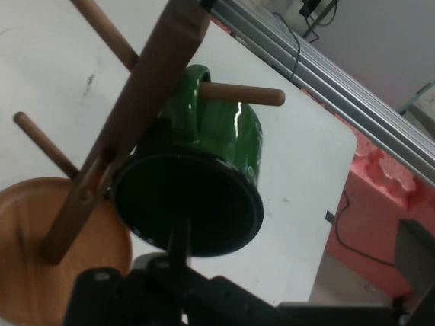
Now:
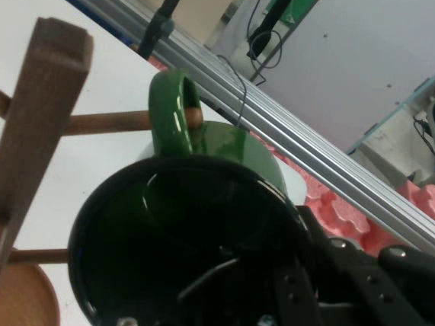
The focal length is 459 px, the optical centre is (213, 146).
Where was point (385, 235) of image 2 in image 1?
[431, 194]
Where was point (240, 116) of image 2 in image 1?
[293, 73]
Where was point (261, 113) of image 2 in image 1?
[314, 70]
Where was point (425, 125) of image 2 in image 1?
out of view
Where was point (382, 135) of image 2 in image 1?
[433, 97]
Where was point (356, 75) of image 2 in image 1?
[412, 34]
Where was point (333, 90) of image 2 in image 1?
[387, 48]
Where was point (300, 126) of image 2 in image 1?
[352, 84]
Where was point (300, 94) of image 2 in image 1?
[353, 52]
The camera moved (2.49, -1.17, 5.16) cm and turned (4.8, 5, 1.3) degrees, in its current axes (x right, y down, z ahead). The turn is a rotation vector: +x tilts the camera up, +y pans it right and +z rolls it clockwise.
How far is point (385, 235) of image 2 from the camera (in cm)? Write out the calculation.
Same point in image 1: (431, 194)
Lens distortion: small
Without the rotation = (431, 194) rotated by (-4.8, -5, -1.3) degrees = (387, 226)
Parallax in y = 226 − 235 = -9 px, too small to triangulate
Depth by eye ≈ 115.9 cm
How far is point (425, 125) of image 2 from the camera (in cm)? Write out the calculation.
Same point in image 1: out of view, so can't triangulate
Depth by eye ≈ 310.0 cm
